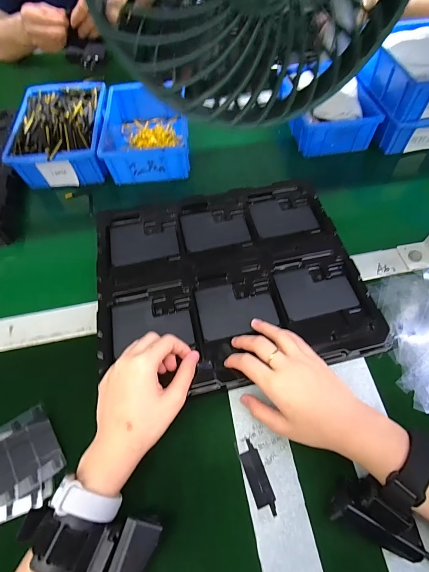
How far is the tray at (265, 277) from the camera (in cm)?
40.1
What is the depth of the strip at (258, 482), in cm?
29.9
